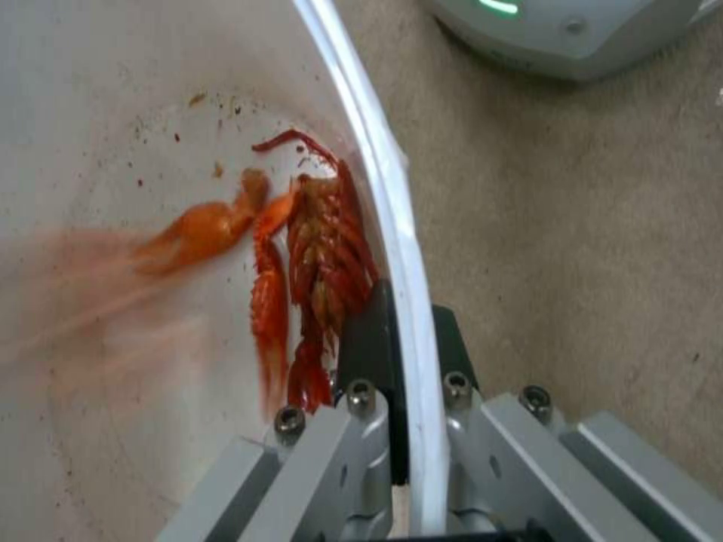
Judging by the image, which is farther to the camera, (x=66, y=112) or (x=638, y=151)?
(x=638, y=151)

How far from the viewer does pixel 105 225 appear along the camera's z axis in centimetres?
20.3

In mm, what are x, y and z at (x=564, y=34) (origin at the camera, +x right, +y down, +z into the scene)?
(293, -256, 526)

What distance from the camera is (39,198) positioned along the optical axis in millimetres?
187

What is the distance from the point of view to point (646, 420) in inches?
24.13

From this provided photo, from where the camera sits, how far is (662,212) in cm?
60.6

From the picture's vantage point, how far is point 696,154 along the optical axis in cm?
59.0

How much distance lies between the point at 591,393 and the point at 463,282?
0.263 m

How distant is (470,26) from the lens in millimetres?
627

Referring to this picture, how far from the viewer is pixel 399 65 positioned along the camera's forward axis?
0.772 m

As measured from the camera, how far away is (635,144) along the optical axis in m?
0.621

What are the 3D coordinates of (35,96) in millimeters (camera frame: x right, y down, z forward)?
(-152, -61, 171)

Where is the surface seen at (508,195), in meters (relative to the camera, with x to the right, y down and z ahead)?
(0.278, -0.107, 0.695)

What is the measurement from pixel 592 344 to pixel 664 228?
182 mm

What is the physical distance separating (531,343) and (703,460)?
0.284 metres

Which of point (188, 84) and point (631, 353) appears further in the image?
point (631, 353)

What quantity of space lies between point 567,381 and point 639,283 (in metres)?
0.170

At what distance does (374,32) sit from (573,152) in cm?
43.7

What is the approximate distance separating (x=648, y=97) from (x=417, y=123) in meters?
0.394

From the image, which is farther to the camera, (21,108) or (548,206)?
(548,206)

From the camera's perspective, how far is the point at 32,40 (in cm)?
16.2
